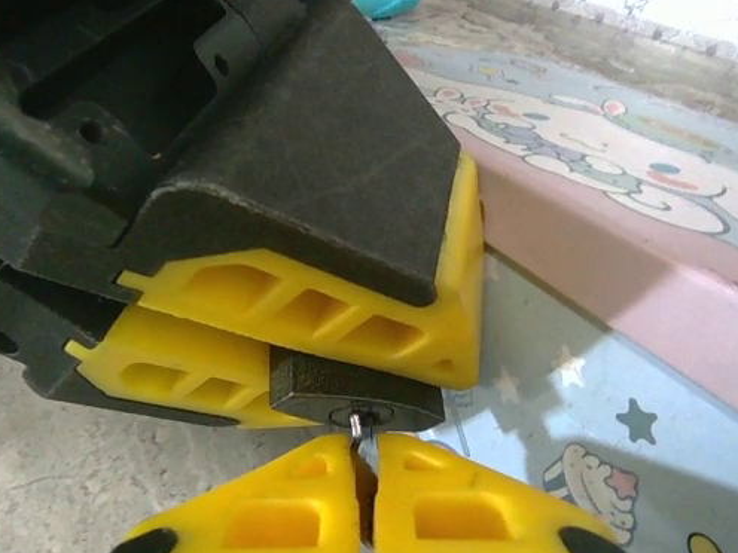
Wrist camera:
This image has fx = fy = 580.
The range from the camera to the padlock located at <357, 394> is 9.3cm.
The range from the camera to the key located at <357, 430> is 9.7cm.
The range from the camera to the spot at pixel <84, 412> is 17.2cm.
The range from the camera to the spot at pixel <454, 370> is 9.5cm.
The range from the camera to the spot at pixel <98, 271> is 6.5cm.
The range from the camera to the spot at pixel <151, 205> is 5.8cm.
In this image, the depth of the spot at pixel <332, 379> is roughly 9.2cm.
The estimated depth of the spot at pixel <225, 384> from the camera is 10.0cm.
